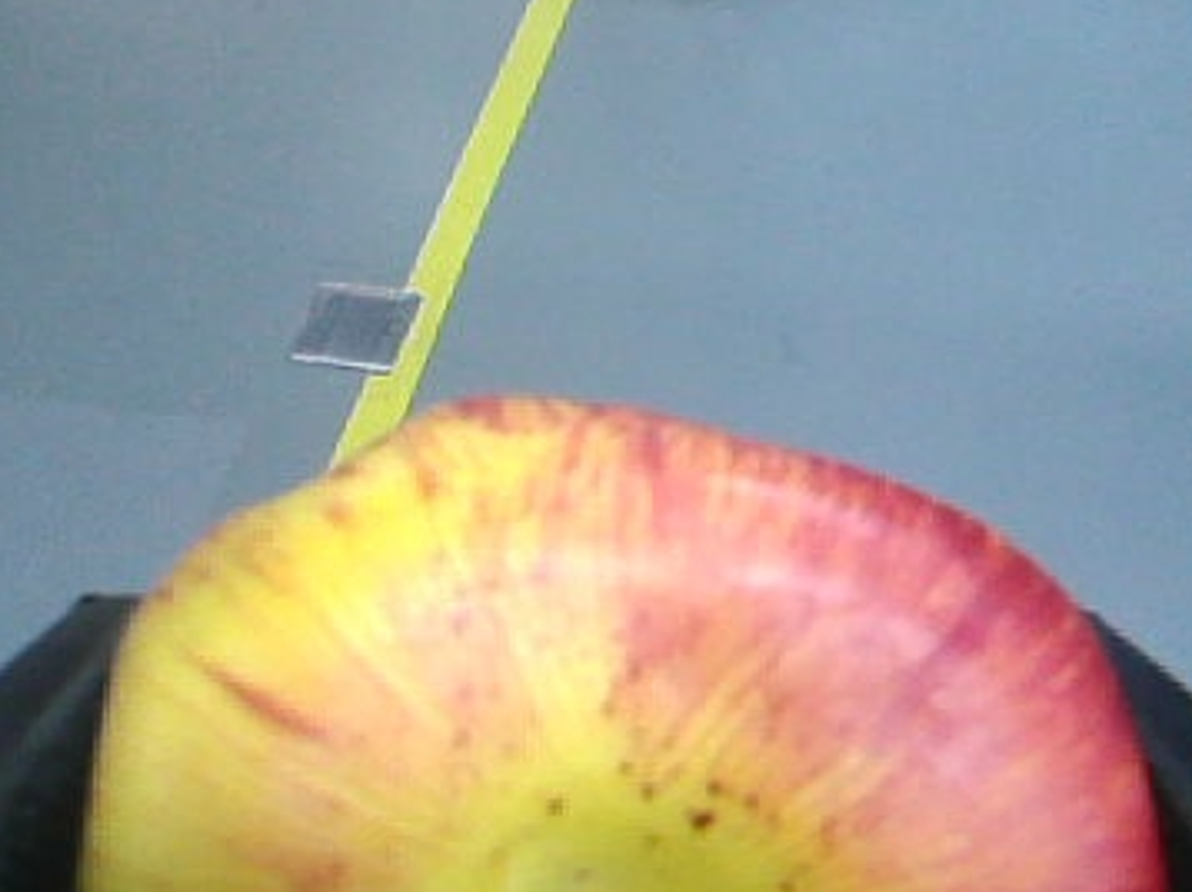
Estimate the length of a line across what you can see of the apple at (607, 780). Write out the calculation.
Physical size ≈ 5.9 cm
Opposite edges: (94, 780), (1147, 780)
Size in pixels = 1147 - 94 = 1053 px
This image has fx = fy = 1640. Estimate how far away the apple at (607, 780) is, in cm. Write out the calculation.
Distance = focal length · physical size / size in pixels = 1640 · 5.9 / 1053 = 9.2 cm
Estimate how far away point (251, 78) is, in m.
2.06
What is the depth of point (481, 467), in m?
0.10
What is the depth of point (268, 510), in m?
0.10
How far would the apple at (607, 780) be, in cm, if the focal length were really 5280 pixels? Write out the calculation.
Distance = focal length · physical size / size in pixels = 5280 · 5.9 / 1053 = 29.6 cm
